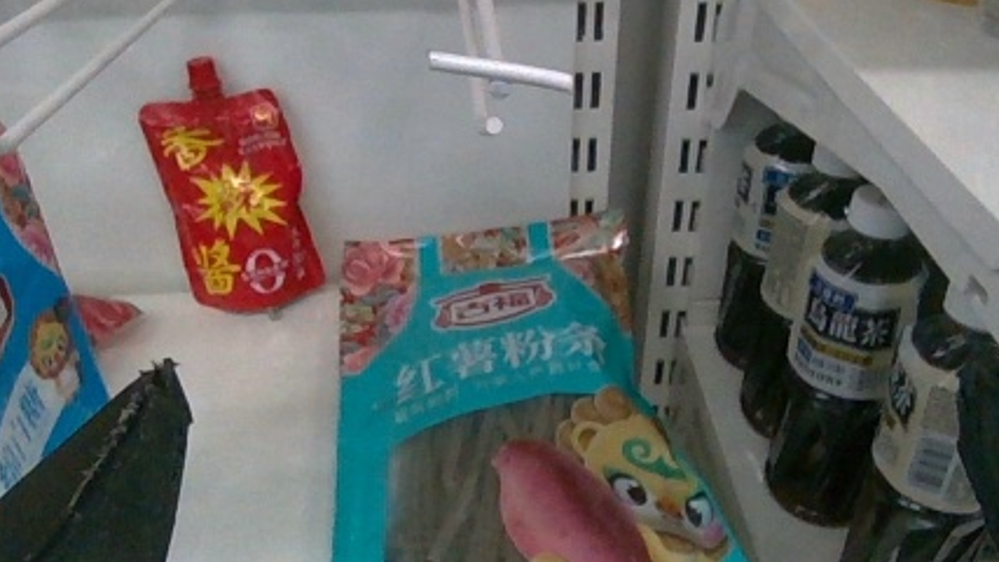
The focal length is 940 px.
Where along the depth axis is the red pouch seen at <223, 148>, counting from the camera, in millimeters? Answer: Roughly 612 millimeters.
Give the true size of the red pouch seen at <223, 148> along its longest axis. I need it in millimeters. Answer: Best guess, 176 millimeters.
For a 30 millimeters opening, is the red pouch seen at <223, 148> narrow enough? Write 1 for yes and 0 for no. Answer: 0
